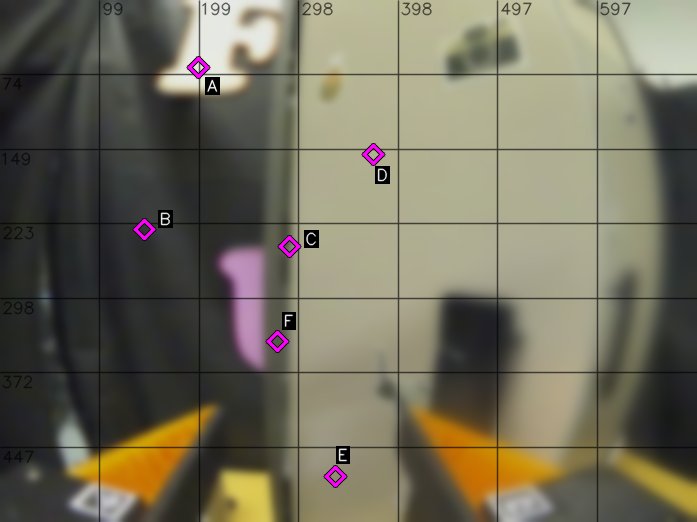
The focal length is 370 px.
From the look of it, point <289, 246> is 31.6 cm from the camera.
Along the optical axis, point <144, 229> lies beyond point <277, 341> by 30.2 cm.
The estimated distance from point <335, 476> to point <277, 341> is 15.0 cm.
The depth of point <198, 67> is 58.7 cm.
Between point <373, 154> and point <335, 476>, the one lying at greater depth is point <335, 476>.
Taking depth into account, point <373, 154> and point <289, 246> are 12.8 cm apart.
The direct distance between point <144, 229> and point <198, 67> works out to 38.5 cm.
